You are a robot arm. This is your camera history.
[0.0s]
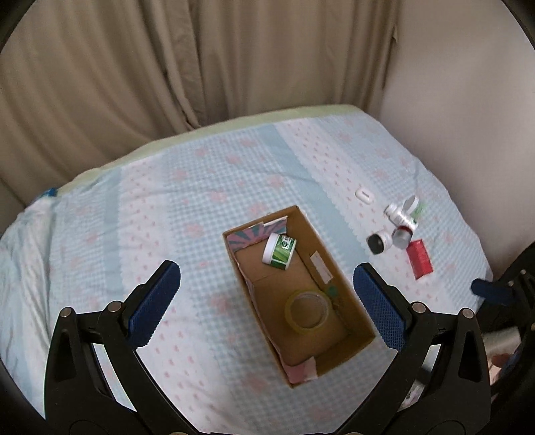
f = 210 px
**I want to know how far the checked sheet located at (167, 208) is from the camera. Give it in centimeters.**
55 centimeters

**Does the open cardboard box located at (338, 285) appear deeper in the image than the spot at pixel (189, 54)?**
No

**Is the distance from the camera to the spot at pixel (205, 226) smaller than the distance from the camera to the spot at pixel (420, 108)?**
Yes

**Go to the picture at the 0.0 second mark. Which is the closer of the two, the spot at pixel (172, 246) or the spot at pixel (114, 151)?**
The spot at pixel (172, 246)

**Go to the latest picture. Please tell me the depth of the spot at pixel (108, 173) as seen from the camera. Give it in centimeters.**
61 centimeters

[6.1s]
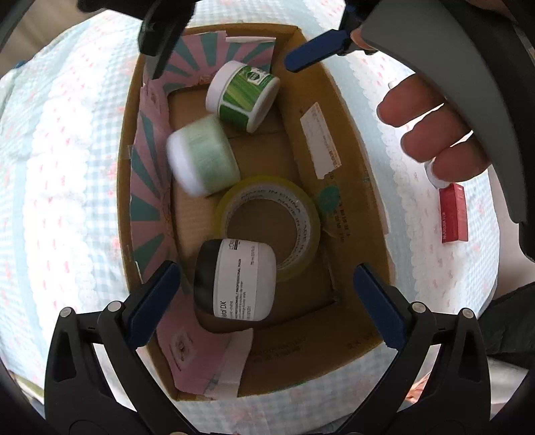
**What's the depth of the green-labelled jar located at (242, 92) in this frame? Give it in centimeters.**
17 centimeters

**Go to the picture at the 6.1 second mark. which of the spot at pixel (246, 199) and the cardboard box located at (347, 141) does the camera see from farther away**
The spot at pixel (246, 199)

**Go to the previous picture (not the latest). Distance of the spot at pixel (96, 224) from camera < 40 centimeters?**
No

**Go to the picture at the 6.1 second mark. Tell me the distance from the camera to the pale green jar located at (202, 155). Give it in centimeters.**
16 centimeters

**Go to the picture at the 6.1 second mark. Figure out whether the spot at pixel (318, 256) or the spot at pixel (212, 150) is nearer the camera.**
The spot at pixel (212, 150)

